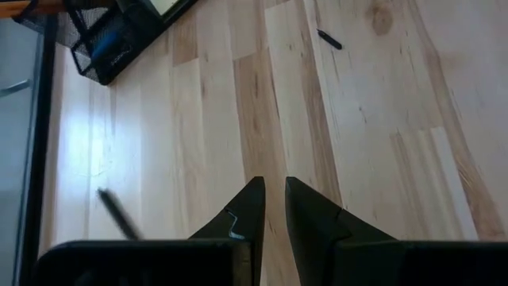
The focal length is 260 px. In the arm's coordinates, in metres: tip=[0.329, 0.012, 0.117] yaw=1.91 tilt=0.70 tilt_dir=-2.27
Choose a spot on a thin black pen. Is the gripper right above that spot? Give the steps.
Thin black pen: at (117, 214)
Spot straight below the gripper: (325, 199)
Error right in the image ≈ -0.245 m
Error up in the image ≈ -0.014 m
Image right, in the arm's axes = (cos(yaw), sin(yaw)) = (cos(1.91), sin(1.91)) = (-0.333, 0.943)
Image up, in the arm's axes = (-sin(yaw), cos(yaw)) = (-0.943, -0.333)
Move = error right × image right + error up × image up = -0.245 × (-0.333, 0.943) + (-0.014) × (-0.943, -0.333) = (0.095, -0.226) m
New position = tip + move = (0.329, 0.012) + (0.095, -0.226) = (0.424, -0.214) m
Distance to move = √(0.095² + (-0.226)²) = 0.245 m
Lined up (within 0.02 m)? 0.245 ≥ 0.02, so no
